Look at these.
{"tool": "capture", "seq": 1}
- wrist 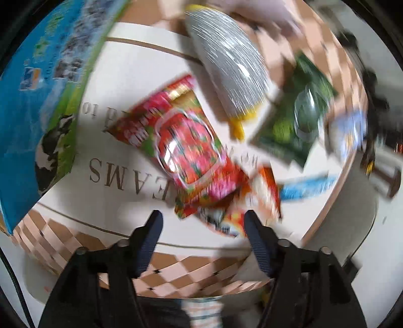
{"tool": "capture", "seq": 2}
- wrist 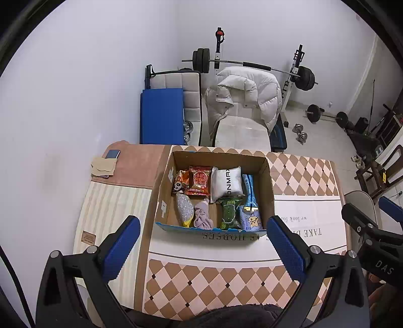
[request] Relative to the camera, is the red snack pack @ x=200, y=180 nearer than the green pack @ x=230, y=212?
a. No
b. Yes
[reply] a
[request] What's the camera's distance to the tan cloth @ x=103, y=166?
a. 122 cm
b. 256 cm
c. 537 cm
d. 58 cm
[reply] d
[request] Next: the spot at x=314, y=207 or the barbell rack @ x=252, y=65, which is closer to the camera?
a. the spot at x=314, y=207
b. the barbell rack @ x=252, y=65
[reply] a
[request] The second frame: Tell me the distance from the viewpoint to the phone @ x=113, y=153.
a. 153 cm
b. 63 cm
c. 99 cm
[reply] b
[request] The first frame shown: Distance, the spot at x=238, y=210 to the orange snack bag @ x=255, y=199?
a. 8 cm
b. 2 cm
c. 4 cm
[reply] b
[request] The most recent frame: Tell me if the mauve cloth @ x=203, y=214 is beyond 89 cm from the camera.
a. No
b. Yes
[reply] a
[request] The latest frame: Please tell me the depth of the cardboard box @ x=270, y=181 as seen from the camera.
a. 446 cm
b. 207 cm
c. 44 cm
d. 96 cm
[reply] c
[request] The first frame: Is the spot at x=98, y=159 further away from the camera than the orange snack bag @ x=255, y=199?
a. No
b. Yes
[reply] a
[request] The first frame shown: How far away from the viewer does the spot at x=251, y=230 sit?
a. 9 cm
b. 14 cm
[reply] a
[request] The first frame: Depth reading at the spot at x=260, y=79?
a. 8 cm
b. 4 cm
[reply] a
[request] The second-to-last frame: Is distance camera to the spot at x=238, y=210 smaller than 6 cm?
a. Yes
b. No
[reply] b
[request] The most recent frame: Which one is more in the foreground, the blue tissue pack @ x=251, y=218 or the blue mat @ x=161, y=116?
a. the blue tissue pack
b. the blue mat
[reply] a
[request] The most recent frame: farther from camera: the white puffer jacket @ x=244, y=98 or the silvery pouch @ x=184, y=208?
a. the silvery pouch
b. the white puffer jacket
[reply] b
